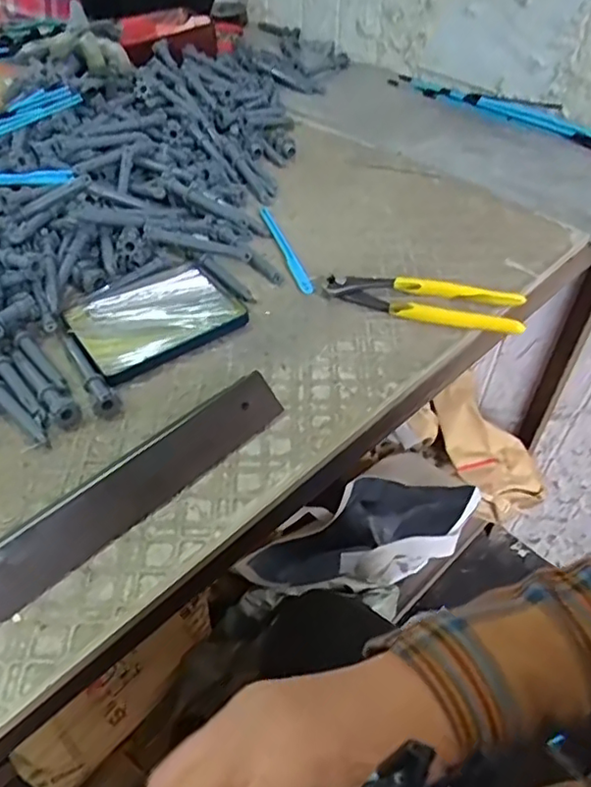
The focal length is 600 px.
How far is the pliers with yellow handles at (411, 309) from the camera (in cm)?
50.8
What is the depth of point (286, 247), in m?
0.565
